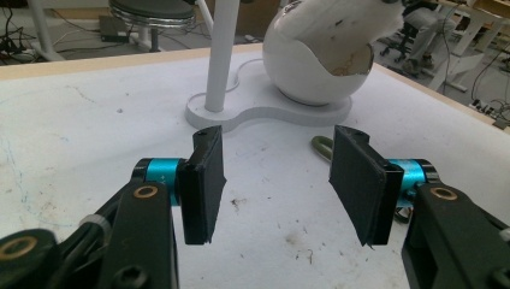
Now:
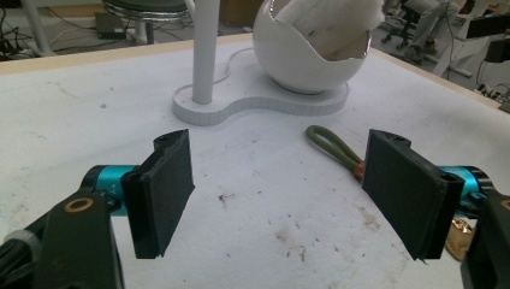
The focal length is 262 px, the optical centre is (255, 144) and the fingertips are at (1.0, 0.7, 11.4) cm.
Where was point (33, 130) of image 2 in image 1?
[55, 132]
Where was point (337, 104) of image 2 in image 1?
[340, 116]
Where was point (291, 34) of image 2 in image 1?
[299, 47]
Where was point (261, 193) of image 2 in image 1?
[271, 198]
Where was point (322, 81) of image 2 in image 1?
[327, 93]
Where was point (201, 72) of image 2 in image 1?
[215, 81]
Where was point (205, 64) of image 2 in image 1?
[219, 73]
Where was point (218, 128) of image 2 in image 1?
[229, 135]
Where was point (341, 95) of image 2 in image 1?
[344, 108]
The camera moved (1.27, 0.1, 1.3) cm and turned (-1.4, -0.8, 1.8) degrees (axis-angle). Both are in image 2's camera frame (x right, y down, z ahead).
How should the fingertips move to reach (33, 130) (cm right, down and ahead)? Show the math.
Same point in image 1: (55, 132)
Lens distortion: small
Corrected for the turn = (55, 132) rotated by (1.4, 0.8, -1.8) degrees = (60, 132)
Parallax in x = 60 - 33 = 27 px
Pixels from centre = 60 - 255 = -195 px
Depth = (focal length × move right - pixels from centre × move ahead) / parallax = (262 × 1.27 - (-195) × 1.3) / 27 = (332.74 - (-253.5)) / 27 = 586.24 / 27 = 21.7 cm
Right of the camera ≈ -18.6 cm
Down from the camera ≈ -1.2 cm
Offset = (right, down, depth) - fingertips = (-18.6, -1.2, 21.7) - (1.0, 0.7, 11.4) = (-19.6, -1.9, 10.3) cm
Would the fingertips close on that exact spot? no
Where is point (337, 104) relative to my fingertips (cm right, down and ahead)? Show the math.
Same point in image 1: (340, 116)
Lens distortion: small
Corrected for the turn = (340, 116) rotated by (1.4, 0.8, -1.8) degrees = (343, 107)
Parallax in x = 343 - 337 = 6 px, too small to triangulate
Depth by eye ≈ 31.9 cm
Right of the camera = (x - centre x) × depth / focal length = (337 - 255) × 31.9 / 262 = 10.0 cm
Down from the camera = (y - centre y) × depth / focal length = (104 - 144) × 31.9 / 262 = -4.9 cm
Offset = (right, down, depth) - fingertips = (10.0, -4.9, 31.9) - (1.0, 0.7, 11.4) = (9.0, -5.6, 20.5) cm
Would the fingertips close on that exact spot? no
